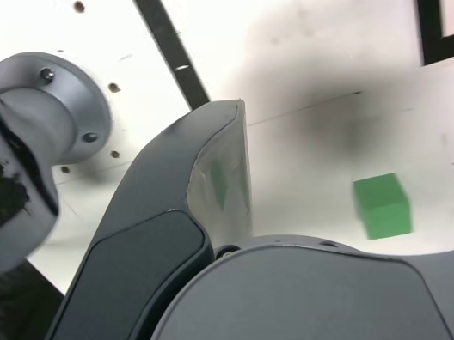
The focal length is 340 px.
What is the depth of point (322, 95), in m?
0.280
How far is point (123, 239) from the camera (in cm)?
7.0
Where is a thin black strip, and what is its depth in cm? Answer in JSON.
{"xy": [146, 0], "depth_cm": 24.6}
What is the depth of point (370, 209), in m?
0.297
